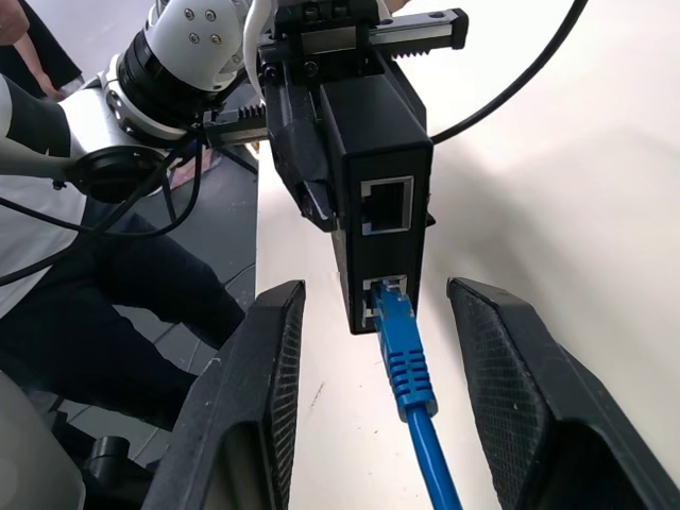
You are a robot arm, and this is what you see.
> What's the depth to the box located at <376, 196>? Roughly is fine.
Around 100 millimeters.
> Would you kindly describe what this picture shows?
A robot arm's gripper holds a black device with network ports over a pale table, with a blue cable at its lower port, while another gripper's black fingers frame the view and a person in dark trousers is partly visible on the left.
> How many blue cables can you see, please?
Just one.
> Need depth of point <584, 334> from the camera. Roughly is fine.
Around 193 millimeters.
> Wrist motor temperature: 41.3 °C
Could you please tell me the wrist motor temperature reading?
41.3 °C
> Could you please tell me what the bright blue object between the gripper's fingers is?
It is a blue network cable with a plug on its end.
